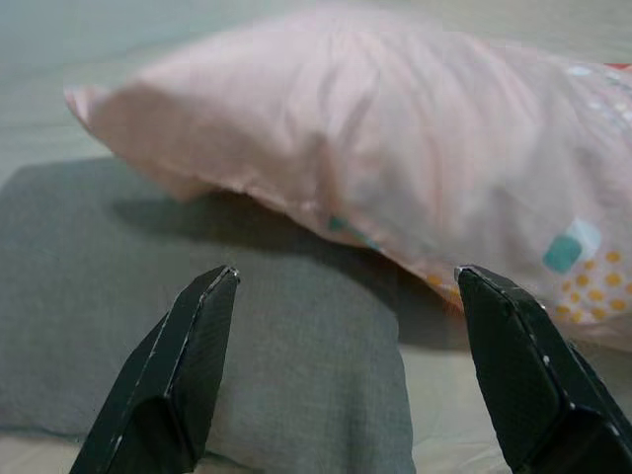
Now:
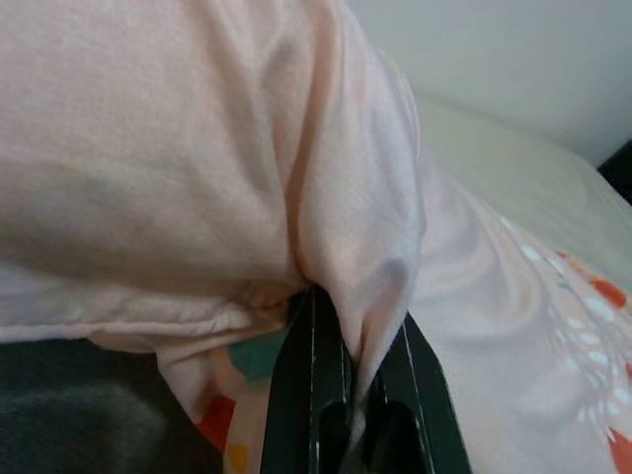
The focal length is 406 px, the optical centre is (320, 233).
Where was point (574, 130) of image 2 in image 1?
out of view
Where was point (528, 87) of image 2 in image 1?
out of view
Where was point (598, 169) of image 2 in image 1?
out of view
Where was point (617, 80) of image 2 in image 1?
out of view
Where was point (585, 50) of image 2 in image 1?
out of view
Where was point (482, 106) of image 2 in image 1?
out of view
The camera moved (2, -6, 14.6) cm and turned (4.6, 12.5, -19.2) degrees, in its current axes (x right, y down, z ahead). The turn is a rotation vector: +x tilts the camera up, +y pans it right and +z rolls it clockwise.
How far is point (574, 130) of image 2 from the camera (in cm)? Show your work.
Same point in image 1: out of view, so can't triangulate
Estimated depth ~ 98.7 cm
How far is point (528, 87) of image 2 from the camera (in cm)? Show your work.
Same point in image 1: out of view, so can't triangulate
Estimated depth ~ 88.0 cm
